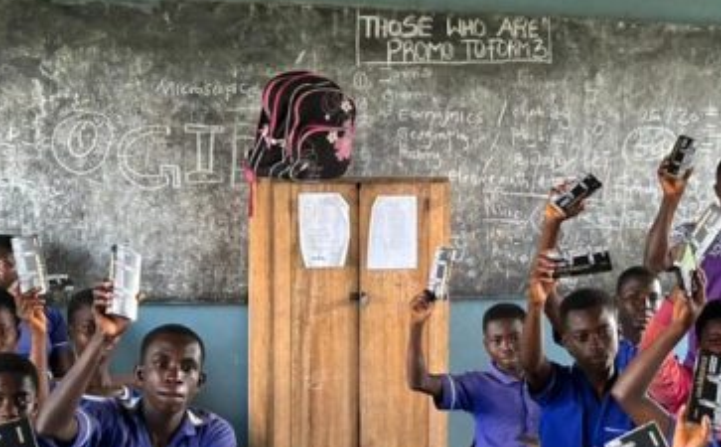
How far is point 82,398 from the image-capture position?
3546 mm

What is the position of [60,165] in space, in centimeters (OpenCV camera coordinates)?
(-113, -22, 589)

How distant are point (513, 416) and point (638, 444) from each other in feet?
8.28

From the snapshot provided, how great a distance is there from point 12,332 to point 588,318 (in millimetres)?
1486

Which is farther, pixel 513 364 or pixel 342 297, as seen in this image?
pixel 342 297

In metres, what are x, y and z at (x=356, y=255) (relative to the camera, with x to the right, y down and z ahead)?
(-0.01, 0.12, 5.89)

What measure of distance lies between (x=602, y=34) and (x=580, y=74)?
203 millimetres

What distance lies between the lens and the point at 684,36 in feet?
21.4

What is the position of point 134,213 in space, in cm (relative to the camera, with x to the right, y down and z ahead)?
(-88, -4, 598)

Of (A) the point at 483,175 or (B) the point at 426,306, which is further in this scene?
(A) the point at 483,175

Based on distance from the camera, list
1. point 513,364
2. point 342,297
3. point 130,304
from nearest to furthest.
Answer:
point 130,304 < point 513,364 < point 342,297

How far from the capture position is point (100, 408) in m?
3.58

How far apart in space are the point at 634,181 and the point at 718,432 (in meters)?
3.64

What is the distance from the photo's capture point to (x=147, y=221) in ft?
19.7

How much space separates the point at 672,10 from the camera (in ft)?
21.5

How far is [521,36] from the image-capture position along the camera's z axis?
6351 mm

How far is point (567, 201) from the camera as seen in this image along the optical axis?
13.4ft

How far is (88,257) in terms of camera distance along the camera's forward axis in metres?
5.92

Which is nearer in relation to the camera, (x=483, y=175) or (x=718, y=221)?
(x=718, y=221)

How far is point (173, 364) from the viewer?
356cm

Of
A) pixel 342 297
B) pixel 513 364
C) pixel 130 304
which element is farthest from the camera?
pixel 342 297

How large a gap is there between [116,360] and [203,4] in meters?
1.42

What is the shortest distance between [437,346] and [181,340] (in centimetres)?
248
